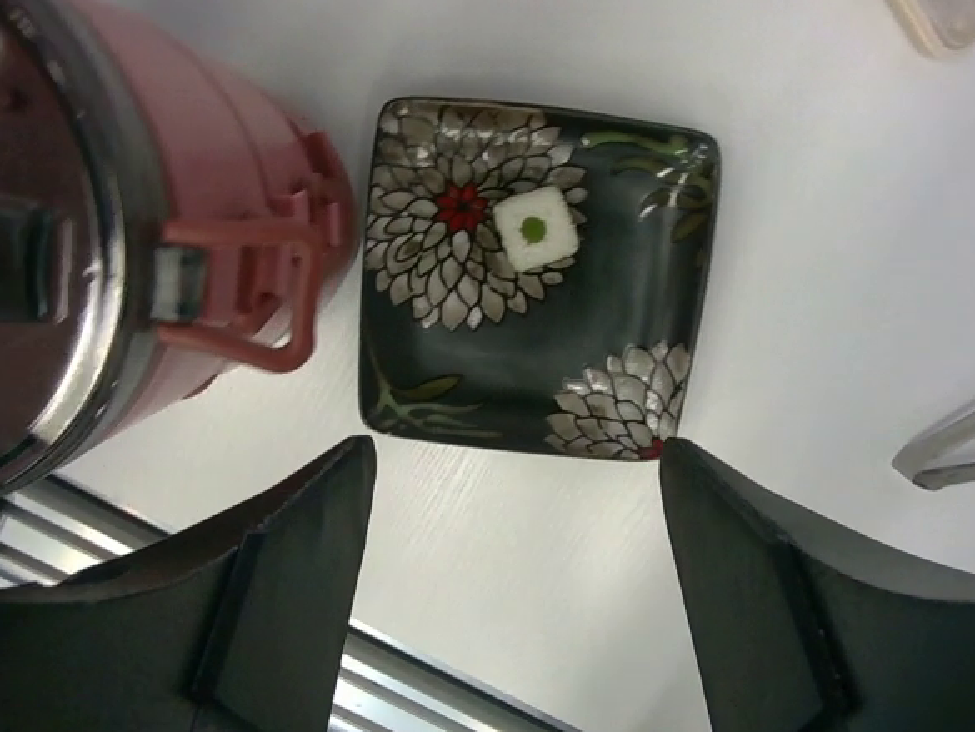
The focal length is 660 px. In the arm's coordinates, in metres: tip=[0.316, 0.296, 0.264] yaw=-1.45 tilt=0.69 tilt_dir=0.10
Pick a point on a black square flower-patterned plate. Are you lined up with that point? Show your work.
Black square flower-patterned plate: at (562, 359)
Where the gripper would land if it went straight down: (516, 325)
Error right in the image ≈ 0.028 m
Error up in the image ≈ -0.021 m
Image right, in the arm's axes = (cos(yaw), sin(yaw)) = (cos(-1.45), sin(-1.45)) = (0.121, -0.993)
Image up, in the arm's axes = (-sin(yaw), cos(yaw)) = (0.993, 0.121)
Move = error right × image right + error up × image up = 0.028 × (0.121, -0.993) + (-0.021) × (0.993, 0.121) = (-0.017, -0.030) m
New position = tip + move = (0.316, 0.296) + (-0.017, -0.030) = (0.299, 0.266) m
Distance to move = √((-0.017)² + (-0.030)²) = 0.034 m
Lined up (within 0.02 m)? 0.034 ≥ 0.02, so no
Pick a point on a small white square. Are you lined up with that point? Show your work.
Small white square: at (537, 227)
Where the gripper would land if it went straight down: (516, 325)
Error right in the image ≈ 0.013 m
Error up in the image ≈ 0.056 m
Image right, in the arm's axes = (cos(yaw), sin(yaw)) = (cos(-1.45), sin(-1.45)) = (0.121, -0.993)
Image up, in the arm's axes = (-sin(yaw), cos(yaw)) = (0.993, 0.121)
Move = error right × image right + error up × image up = 0.013 × (0.121, -0.993) + 0.056 × (0.993, 0.121) = (0.057, -0.006) m
New position = tip + move = (0.316, 0.296) + (0.057, -0.006) = (0.373, 0.290) m
Distance to move = √(0.057² + (-0.006)²) = 0.057 m
Lined up (within 0.02 m)? 0.057 ≥ 0.02, so no
